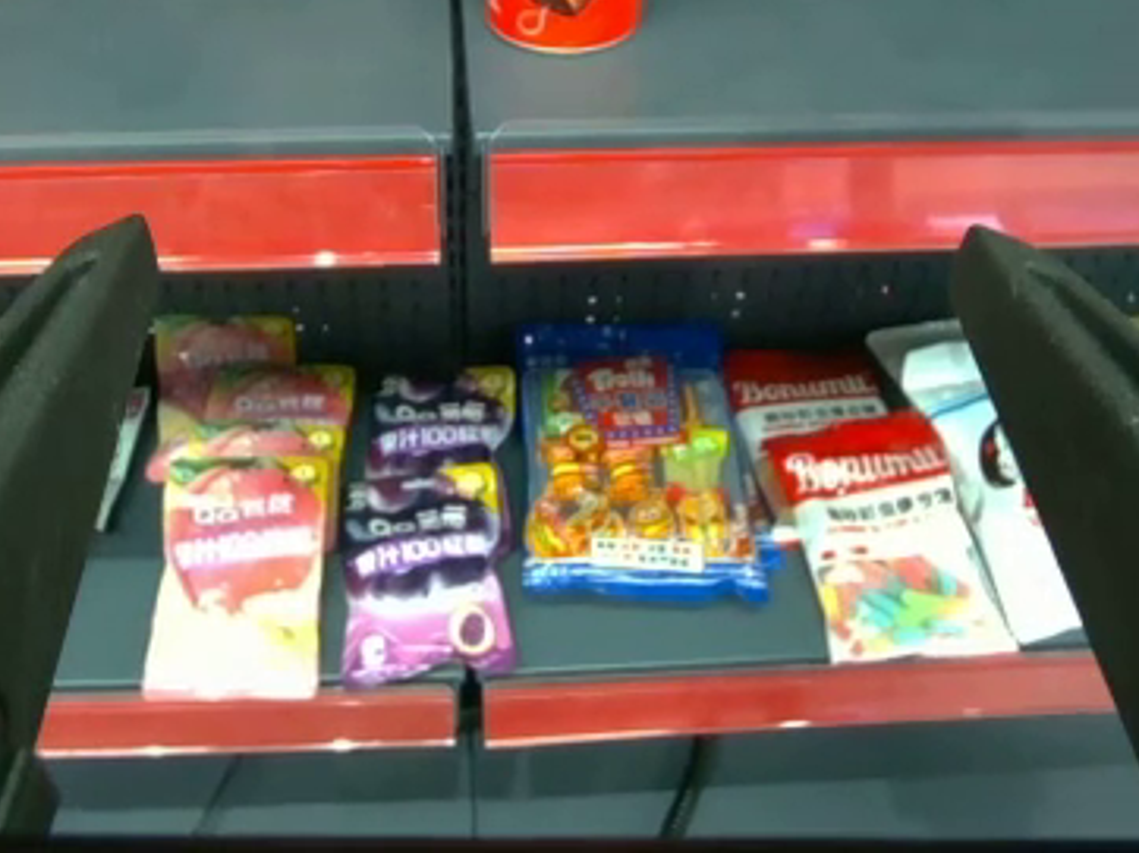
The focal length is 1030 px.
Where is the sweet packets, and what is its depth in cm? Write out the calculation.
Location: (643, 461)
Edges: (527, 462), (737, 462)
Apparent size = 737 - 527 = 210 px
Actual size ≈ 15.1 cm
Depth = focal length · actual size / apparent size = 1030 · 15.1 / 210 = 74.1 cm
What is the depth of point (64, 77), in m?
0.404
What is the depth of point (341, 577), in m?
0.691
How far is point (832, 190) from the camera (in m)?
0.375
